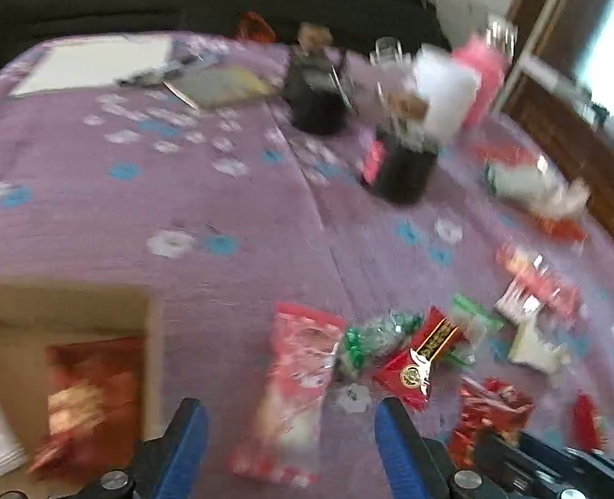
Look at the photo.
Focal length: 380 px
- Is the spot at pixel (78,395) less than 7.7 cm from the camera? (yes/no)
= No
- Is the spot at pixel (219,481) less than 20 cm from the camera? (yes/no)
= Yes
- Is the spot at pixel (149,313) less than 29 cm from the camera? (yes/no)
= Yes
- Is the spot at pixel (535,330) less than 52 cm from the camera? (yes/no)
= Yes
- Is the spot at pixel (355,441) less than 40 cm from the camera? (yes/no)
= Yes
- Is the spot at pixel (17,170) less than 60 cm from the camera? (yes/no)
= Yes
